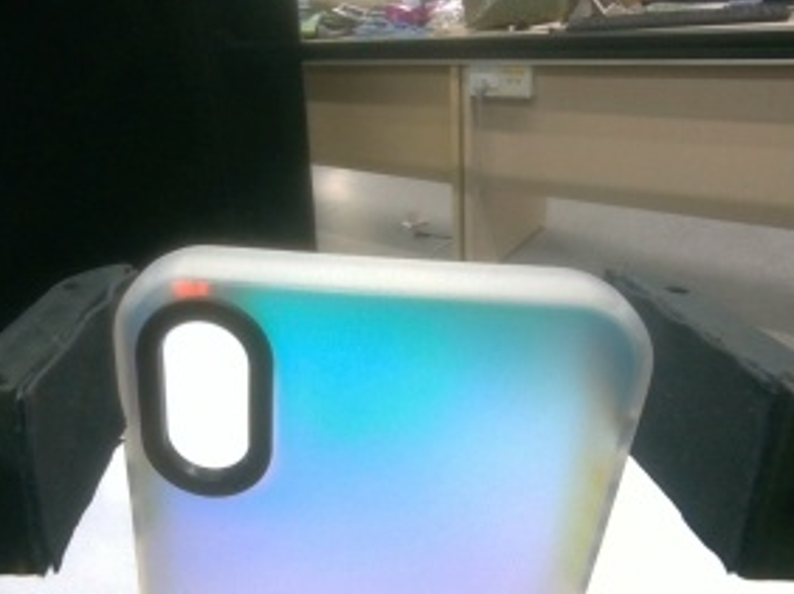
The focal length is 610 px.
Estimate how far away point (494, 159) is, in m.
1.699
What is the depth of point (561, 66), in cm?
147.6
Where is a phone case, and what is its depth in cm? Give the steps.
Pixel: (440, 401)
Edges: (128, 420), (634, 420)
Span in the image = 634 - 128 = 506 px
Actual span ~ 6.3 cm
Depth = focal length * actual span / span in the image = 610 * 6.3 / 506 = 7.6 cm
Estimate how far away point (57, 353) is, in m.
0.070
